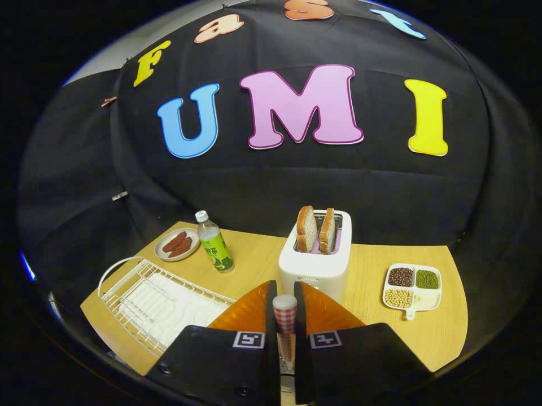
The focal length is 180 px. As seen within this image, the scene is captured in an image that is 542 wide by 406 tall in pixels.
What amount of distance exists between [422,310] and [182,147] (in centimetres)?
91.6

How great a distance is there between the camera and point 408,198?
18.66 inches

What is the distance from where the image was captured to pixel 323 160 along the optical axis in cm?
50.5

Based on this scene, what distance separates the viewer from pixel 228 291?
1.351 ft

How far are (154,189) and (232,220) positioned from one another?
1.667 feet

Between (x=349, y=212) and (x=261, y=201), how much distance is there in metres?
0.301

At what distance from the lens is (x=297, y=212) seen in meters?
0.613

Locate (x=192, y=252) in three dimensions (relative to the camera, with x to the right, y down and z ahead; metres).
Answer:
(-0.270, 0.188, 0.570)

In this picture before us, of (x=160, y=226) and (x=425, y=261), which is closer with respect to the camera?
(x=425, y=261)

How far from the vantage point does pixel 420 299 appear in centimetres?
24.2

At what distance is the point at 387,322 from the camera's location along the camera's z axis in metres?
0.237

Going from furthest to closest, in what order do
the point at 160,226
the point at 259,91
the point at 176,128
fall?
the point at 160,226 → the point at 176,128 → the point at 259,91

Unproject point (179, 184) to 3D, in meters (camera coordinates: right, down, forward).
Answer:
(-0.399, -0.095, 0.737)

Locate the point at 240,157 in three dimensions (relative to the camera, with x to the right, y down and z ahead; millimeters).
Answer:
(-99, -170, 575)

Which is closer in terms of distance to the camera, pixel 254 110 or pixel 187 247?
pixel 254 110

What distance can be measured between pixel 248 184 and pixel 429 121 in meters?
0.642

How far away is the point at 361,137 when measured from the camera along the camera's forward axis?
1.442ft

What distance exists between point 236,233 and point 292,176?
304 mm

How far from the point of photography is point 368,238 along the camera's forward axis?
582 millimetres

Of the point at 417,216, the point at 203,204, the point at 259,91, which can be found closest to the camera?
the point at 259,91

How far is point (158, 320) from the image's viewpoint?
0.309 meters

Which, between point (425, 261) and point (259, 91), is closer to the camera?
point (425, 261)

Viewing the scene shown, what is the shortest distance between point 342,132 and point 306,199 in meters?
0.264
